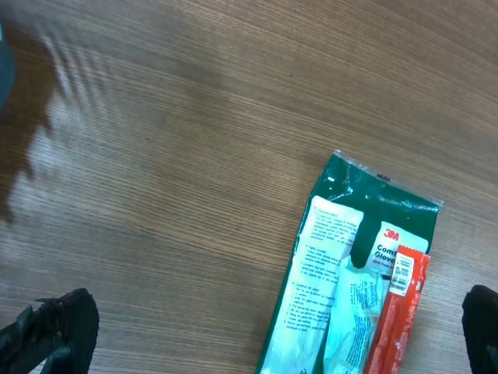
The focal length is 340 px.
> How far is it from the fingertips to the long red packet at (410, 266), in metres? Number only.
0.26
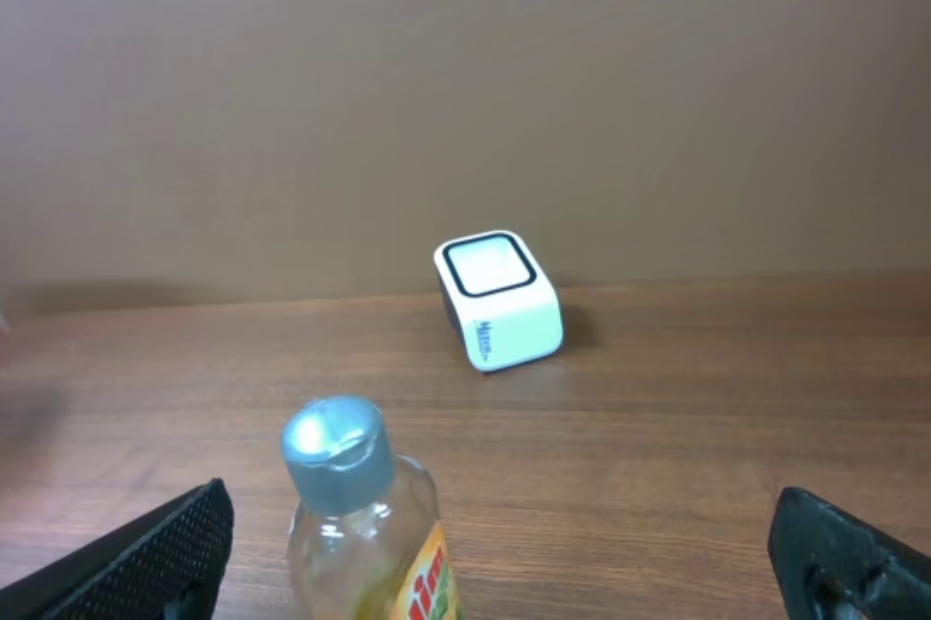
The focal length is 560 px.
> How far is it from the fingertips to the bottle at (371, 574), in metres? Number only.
0.10
